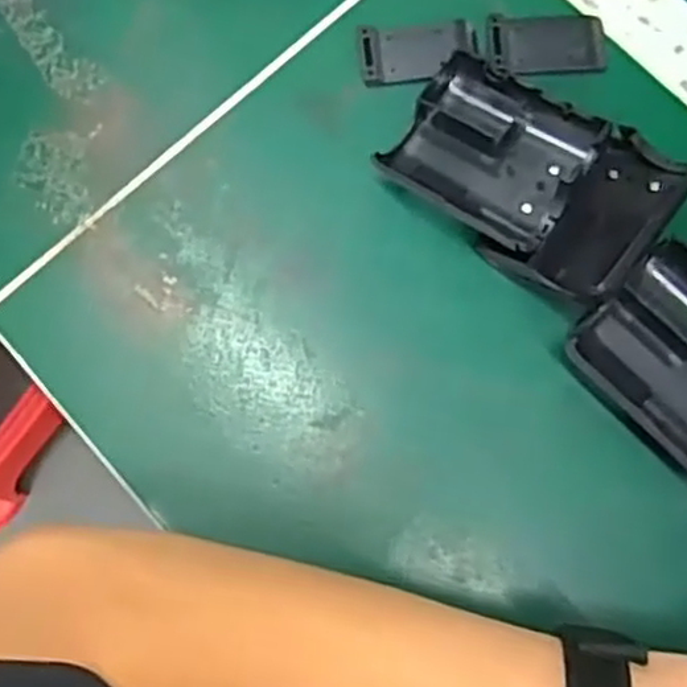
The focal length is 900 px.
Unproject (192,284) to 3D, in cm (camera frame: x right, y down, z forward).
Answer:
(-6.6, -2.7, 39.4)

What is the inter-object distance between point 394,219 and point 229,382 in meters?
0.101

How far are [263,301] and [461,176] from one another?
0.334 ft

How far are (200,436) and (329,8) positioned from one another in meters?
0.207

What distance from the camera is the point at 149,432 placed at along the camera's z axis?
0.386 m

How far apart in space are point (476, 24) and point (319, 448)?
0.207m

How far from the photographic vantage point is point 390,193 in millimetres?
399

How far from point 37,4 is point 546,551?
33.6cm

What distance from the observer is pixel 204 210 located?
0.401 m

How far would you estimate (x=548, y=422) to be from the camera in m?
0.392

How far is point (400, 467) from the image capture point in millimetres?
391

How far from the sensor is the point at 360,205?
1.309 feet

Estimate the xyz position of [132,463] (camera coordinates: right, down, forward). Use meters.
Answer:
(-0.088, 0.048, 0.384)

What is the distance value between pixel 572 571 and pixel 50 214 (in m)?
0.269

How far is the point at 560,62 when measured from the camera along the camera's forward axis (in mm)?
407

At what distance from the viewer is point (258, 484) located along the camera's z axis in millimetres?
387

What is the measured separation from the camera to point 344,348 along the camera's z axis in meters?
0.392

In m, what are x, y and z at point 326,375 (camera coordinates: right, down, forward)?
(-0.007, 0.012, 0.391)
